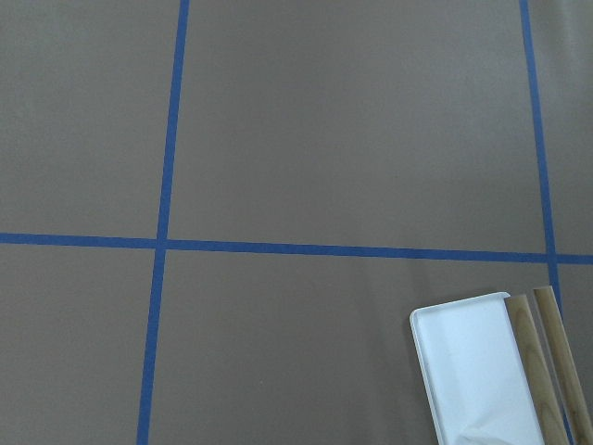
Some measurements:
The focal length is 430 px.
Operator: Determine whether pixel (x=491, y=177) is located at a distance greater than 120cm from the camera. (Y/N)
Robot: N.
Operator: Determine whether pixel (x=274, y=179) is located at a distance greater than 30cm from the camera. (Y/N)
Robot: Y.
Operator: Determine whether pixel (x=353, y=401) is located at a distance greater than 53cm from the camera. (Y/N)
Robot: N.
Operator: Determine whether pixel (x=317, y=378) is located at a distance greater than 20cm from the camera. (Y/N)
Robot: Y.
Operator: Determine whether pixel (x=437, y=422) is located at a distance greater than 17cm from the camera. (Y/N)
Robot: Y.
Operator: Determine whether pixel (x=415, y=334) is located at a distance greater than 60cm from the camera. (Y/N)
Robot: N.
Operator: Give me the range from the camera to pixel (x=388, y=405). (in centimetres) Roughly is fine.
Robot: 40cm.
